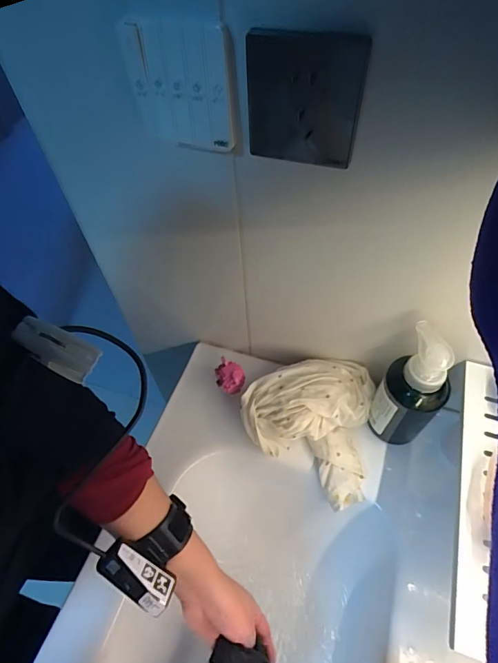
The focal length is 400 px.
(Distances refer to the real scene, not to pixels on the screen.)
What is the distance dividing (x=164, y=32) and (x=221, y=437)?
0.46 metres

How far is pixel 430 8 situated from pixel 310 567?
600 mm

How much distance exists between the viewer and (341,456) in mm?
515

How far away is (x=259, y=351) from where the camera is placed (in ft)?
2.02

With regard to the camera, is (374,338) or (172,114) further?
(374,338)

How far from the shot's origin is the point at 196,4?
0.28m

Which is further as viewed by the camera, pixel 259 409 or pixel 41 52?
pixel 259 409

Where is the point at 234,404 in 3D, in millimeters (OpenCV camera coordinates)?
(-22, 108, 596)

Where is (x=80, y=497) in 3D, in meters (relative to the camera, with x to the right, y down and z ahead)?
(-0.158, 0.156, 0.379)

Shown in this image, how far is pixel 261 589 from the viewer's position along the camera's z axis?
1.828ft

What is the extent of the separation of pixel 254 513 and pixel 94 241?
1.411 feet

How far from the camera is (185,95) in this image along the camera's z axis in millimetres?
319

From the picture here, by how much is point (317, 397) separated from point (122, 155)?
350 millimetres

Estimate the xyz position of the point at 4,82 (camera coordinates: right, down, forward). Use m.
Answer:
(-0.231, -0.236, 0.382)

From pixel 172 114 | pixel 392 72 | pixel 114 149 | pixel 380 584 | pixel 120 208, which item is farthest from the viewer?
pixel 380 584

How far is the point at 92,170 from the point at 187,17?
0.663ft

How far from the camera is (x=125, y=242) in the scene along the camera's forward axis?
20.19 inches

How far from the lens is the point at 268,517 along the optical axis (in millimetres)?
565

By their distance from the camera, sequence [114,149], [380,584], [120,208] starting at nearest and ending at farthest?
[114,149], [120,208], [380,584]

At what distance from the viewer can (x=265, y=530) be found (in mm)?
566

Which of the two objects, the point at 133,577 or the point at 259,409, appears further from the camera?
the point at 259,409

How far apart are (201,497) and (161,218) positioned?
1.245ft

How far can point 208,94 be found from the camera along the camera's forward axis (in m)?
0.31
